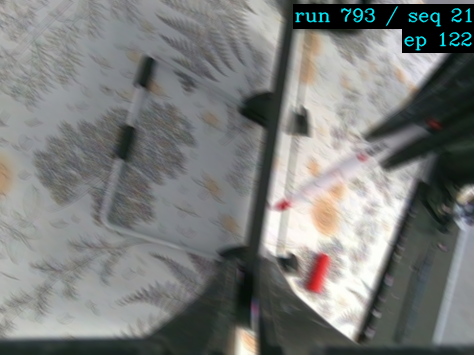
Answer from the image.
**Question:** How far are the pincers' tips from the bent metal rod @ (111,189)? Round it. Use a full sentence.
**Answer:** The gap between the jaw tips and the bent metal rod @ (111,189) is about 18cm.

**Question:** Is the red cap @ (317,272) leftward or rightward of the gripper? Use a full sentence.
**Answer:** Relative to the gripper, the red cap @ (317,272) is on the right.

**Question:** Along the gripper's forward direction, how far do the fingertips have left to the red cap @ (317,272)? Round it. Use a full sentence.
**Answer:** Counting only the direction the gripper points, the red cap @ (317,272) is ahead of the jaw tips by 14cm.

